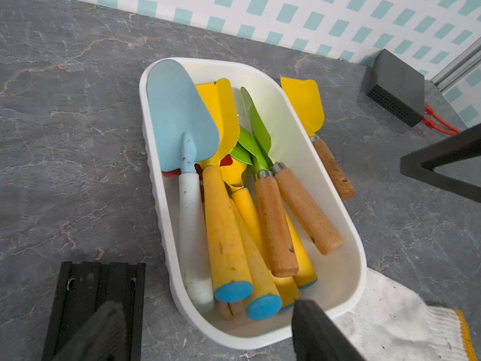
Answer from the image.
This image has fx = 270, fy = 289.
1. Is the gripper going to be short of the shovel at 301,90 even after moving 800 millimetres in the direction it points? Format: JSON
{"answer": false}
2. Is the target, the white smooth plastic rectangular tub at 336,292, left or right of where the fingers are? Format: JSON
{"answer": "right"}
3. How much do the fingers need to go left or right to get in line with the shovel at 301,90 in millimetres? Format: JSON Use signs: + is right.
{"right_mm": 145}
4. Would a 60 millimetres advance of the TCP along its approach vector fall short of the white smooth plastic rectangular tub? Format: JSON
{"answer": true}
